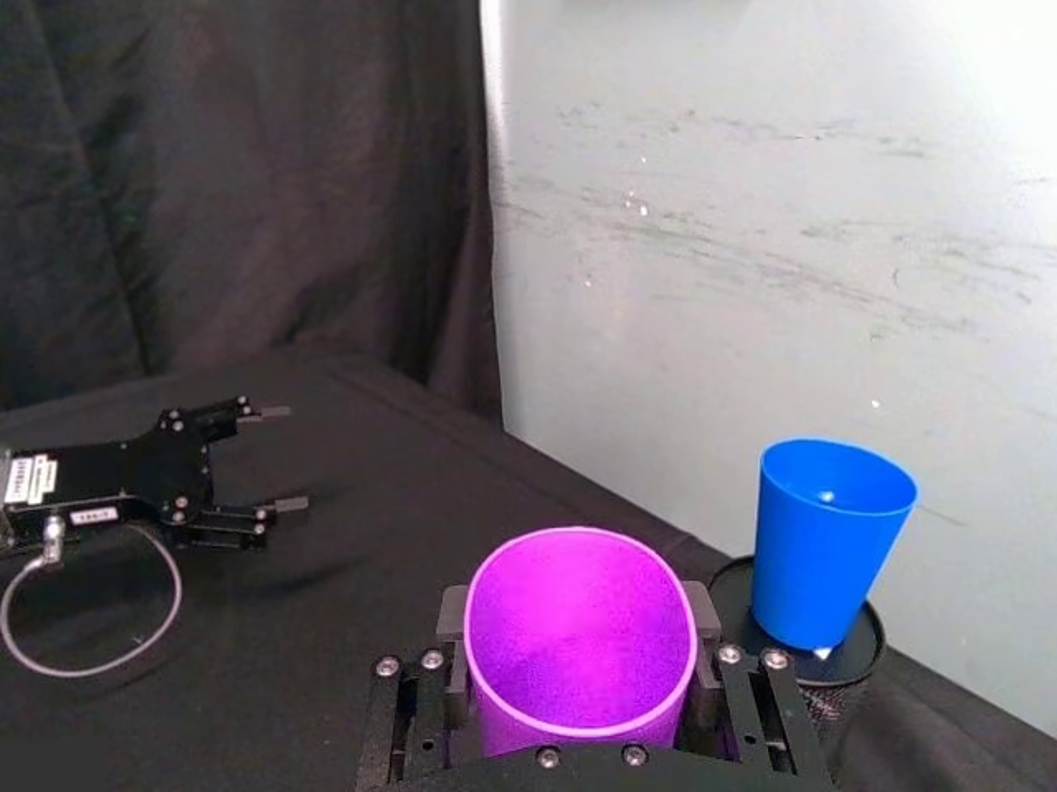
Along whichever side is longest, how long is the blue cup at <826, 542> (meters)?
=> 0.097 m
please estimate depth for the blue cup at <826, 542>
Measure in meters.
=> 0.262 m
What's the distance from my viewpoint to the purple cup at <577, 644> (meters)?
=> 0.170 m
